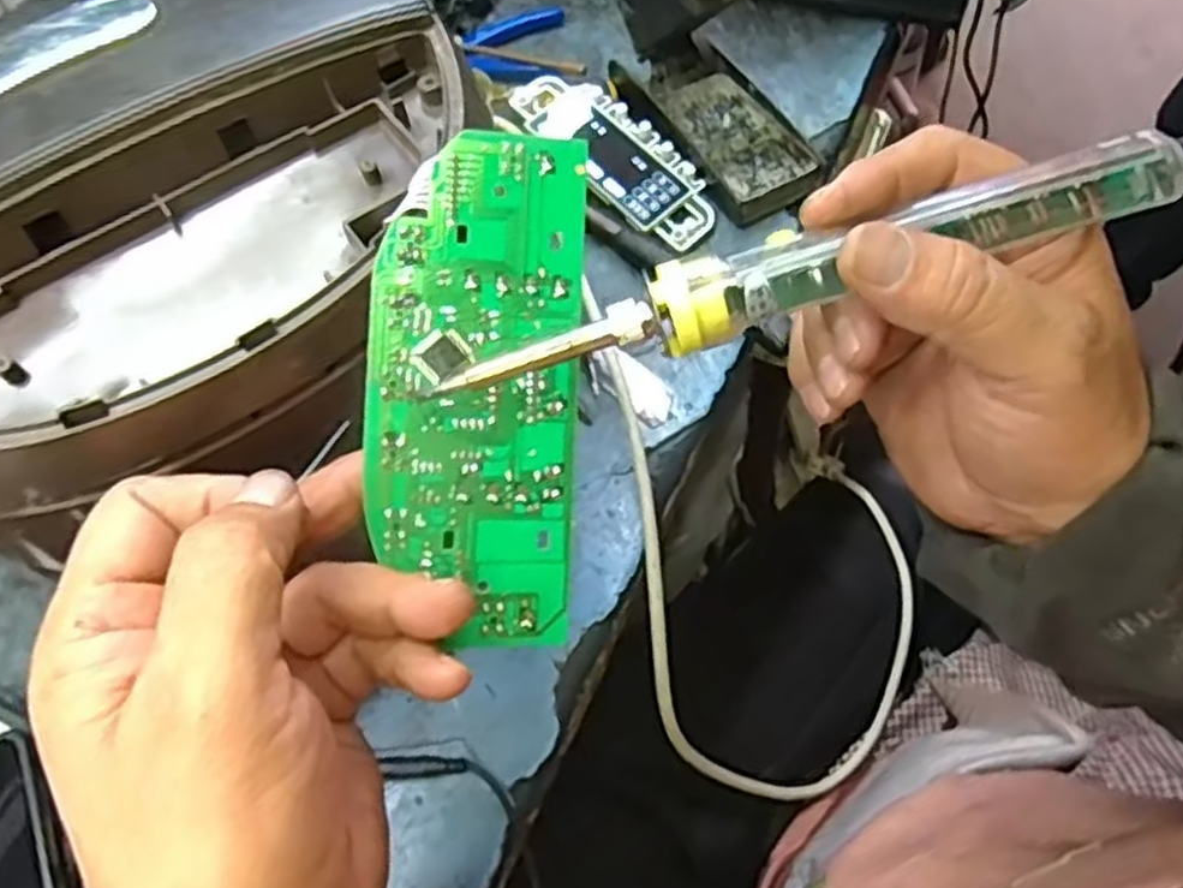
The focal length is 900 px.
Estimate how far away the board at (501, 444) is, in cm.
27.5
